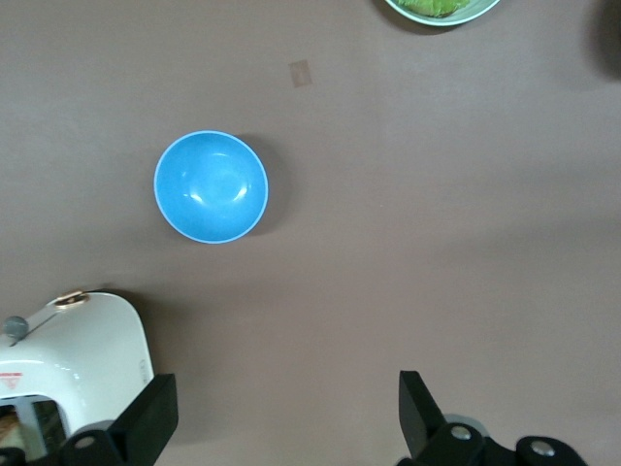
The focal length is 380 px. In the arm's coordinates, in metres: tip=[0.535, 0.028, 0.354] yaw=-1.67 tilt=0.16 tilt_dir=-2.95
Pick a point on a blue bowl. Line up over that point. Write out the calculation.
Blue bowl: at (210, 183)
Where the gripper would land: (293, 219)
Offset right in the picture ~ -0.107 m
Offset up in the picture ~ 0.052 m
Picture right, in the arm's axes = (cos(yaw), sin(yaw)) = (cos(-1.67), sin(-1.67)) = (-0.099, -0.995)
Picture up, in the arm's axes = (-sin(yaw), cos(yaw)) = (0.995, -0.099)
Move = offset right * picture right + offset up * picture up = -0.107 * (-0.099, -0.995) + 0.052 * (0.995, -0.099) = (0.062, 0.101) m
Target = tip + move = (0.535, 0.028) + (0.062, 0.101) = (0.597, 0.129) m
Distance to move = sqrt(0.062**2 + 0.101**2) = 0.119 m
Lined up before the move (within 0.02 m)? 0.119 >= 0.02, so no
